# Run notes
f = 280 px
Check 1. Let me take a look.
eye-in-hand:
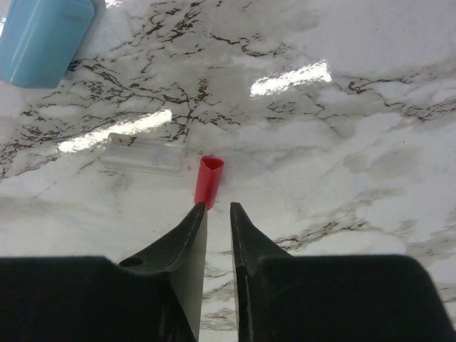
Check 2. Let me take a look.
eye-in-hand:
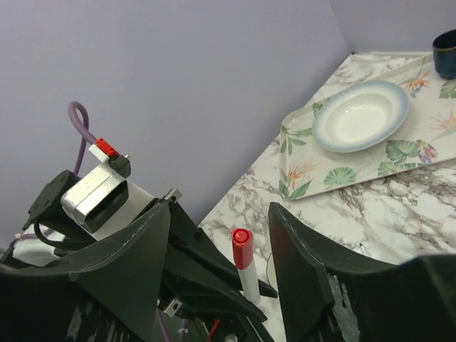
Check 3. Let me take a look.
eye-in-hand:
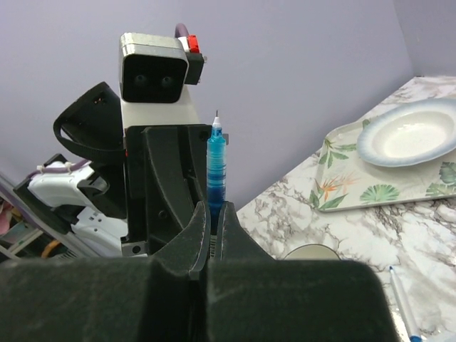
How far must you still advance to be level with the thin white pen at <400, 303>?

2.6 centimetres.

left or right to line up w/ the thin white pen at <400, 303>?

Right.

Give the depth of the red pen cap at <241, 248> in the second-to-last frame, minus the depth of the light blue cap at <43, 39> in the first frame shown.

6.1 centimetres.

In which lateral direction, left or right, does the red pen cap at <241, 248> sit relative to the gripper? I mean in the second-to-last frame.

Right.

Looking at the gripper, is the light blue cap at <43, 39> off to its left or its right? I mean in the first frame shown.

Left.

